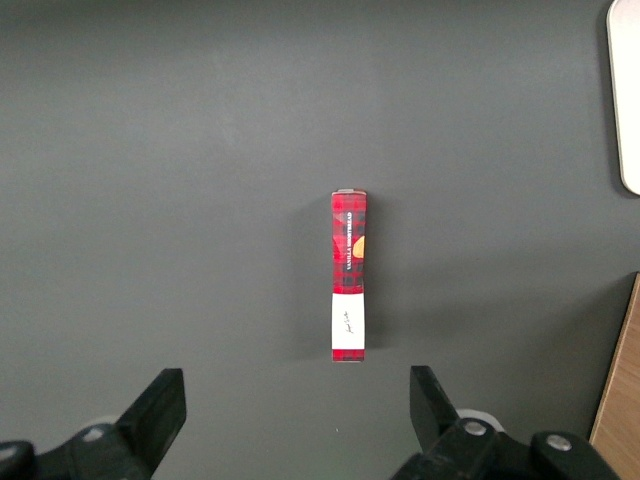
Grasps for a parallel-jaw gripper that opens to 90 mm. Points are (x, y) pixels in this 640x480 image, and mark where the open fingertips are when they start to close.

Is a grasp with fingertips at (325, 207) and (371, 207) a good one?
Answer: No

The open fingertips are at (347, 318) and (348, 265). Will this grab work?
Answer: No

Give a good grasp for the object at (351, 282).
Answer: [[325, 275], [370, 275]]

